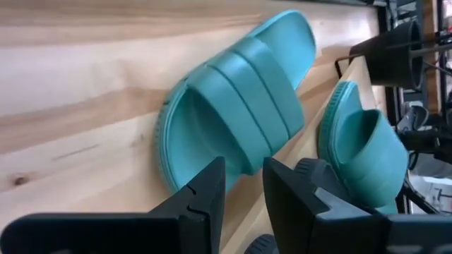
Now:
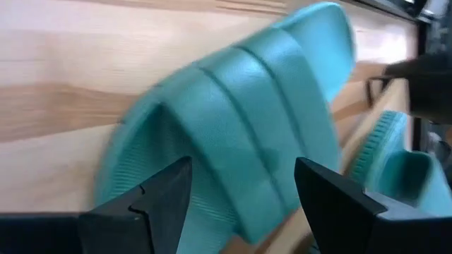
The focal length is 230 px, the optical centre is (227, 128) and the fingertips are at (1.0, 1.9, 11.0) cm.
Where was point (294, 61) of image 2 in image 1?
[265, 58]
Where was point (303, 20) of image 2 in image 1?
[270, 27]
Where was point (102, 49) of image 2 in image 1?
[154, 63]
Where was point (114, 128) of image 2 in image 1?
[163, 109]
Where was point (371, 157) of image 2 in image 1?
[331, 119]
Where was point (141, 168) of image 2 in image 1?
[181, 131]
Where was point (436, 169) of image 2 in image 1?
[382, 118]
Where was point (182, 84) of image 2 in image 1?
[200, 75]
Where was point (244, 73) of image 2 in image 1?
[236, 67]
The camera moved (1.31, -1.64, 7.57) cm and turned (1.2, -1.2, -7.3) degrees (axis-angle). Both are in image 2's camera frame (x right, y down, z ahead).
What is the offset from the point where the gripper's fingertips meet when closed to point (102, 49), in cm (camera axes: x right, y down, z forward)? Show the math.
Match in image 1: (154, 63)
Lens distortion: small
Corrected for the turn = (154, 63) rotated by (-1.2, 1.2, 7.3) degrees = (168, 60)
Parallax in x = 168 − 102 = 66 px
Pixels from centre = 168 − 227 = -59 px
Depth = (focal length × move right − pixels from centre × move ahead) ÷ parallax = (230 × 1.31 − (-59) × 7.57) ÷ 66 = (301.3 − (-446.63)) ÷ 66 = 747.93 ÷ 66 = 11.3 cm
Right of the camera = (x − centre x) × depth ÷ focal length = (102 − 227) × 11.3 ÷ 230 = -6.1 cm
Down from the camera = (y − centre y) × depth ÷ focal length = (49 − 128) × 11.3 ÷ 230 = -3.9 cm
Offset = (right, down, depth) − fingertips = (-6.1, -3.9, 11.3) − (1.0, 1.9, 11.0) = (-7.1, -5.8, 0.3) cm
Would closing now pinch that exact spot? no
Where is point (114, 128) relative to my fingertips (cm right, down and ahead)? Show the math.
Match in image 1: (163, 109)
Lens distortion: small
Corrected for the turn = (163, 109) rotated by (-1.2, 1.2, 7.3) degrees = (171, 106)
Parallax in x = 171 − 114 = 57 px
Pixels from centre = 171 − 227 = -56 px
Depth = (focal length × move right − pixels from centre × move ahead) ÷ parallax = (230 × 1.31 − (-56) × 7.57) ÷ 57 = (301.3 − (-423.92)) ÷ 57 = 725.22 ÷ 57 = 12.7 cm
Right of the camera = (x − centre x) × depth ÷ focal length = (114 − 227) × 12.7 ÷ 230 = -6.2 cm
Down from the camera = (y − centre y) × depth ÷ focal length = (128 − 128) × 12.7 ÷ 230 = 0.0 cm
Offset = (right, down, depth) − fingertips = (-6.2, 0.0, 12.7) − (1.0, 1.9, 11.0) = (-7.2, -1.9, 1.7) cm
Would closing now pinch that exact spot? no
